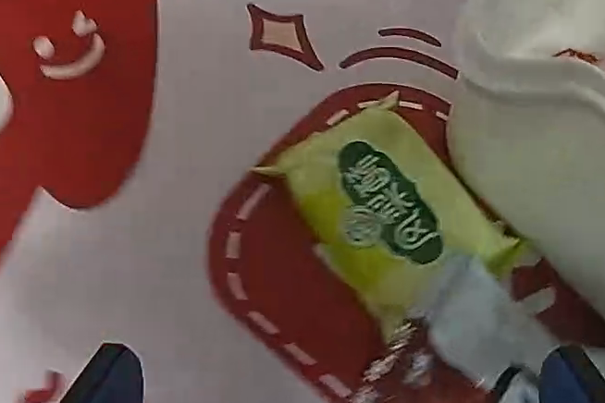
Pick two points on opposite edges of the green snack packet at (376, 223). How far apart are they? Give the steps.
True size ≈ 4.1 cm
Endpoints: (328, 262), (447, 168)
Size in pixels = √((447 - 328)² + (262 - 168)²) = 152 px
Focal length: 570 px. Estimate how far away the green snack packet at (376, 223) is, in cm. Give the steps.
Depth = focal length × true size / size in pixels = 570 × 4.1 / 152 = 15.4 cm
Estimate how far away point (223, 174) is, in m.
0.167
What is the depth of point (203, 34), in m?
0.181
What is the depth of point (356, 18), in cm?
18.5
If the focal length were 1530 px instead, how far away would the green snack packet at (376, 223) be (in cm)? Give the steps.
Depth = focal length × true size / size in pixels = 1530 × 4.1 / 152 = 41.3 cm
